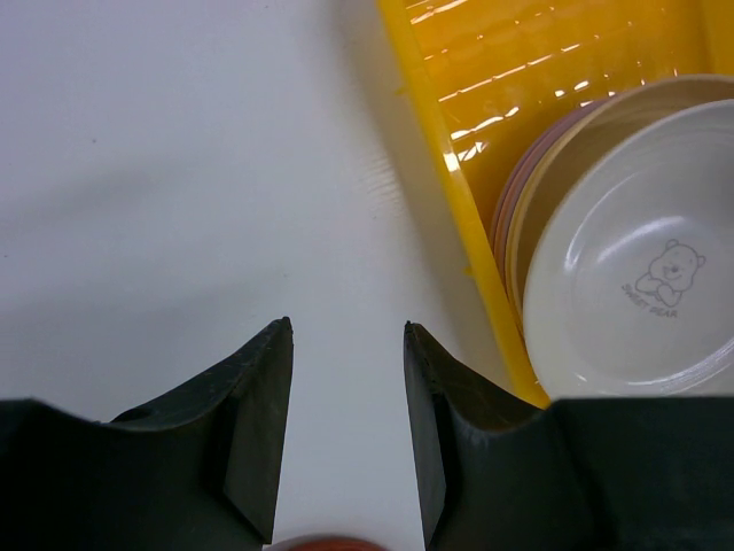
How distant is the yellow bin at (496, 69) from the gripper fingertips? Roughly is fine. Reply in plain English.
Right now, the yellow bin is 230 mm from the gripper tips.
The cream plate at (631, 295) sideways from the fingers: how far? Roughly is fine. Reply in plain English.
To line the gripper up with the cream plate at (631, 295), it needs to move 171 mm right.
How much do the fingers need to go left or right to get in line with the tan plate at (631, 111)? Roughly is fine. Reply in plain English.
The lateral move that lines the hand up with the tan plate at (631, 111) is 150 mm right.
How far forward must the end effector still travel before its fingertips come level with the cream plate at (631, 295)? Roughly is fine. Reply in plain English.
Looking down the gripper's axis, the fingertips are behind the cream plate at (631, 295) by 88 mm.
How far forward until the jaws are level with the tan plate at (631, 111)? Roughly is fine. Reply in plain English.
Ignoring sideways offset, the tan plate at (631, 111) is ahead of the fingertips along the gripper's pointing direction by 142 mm.
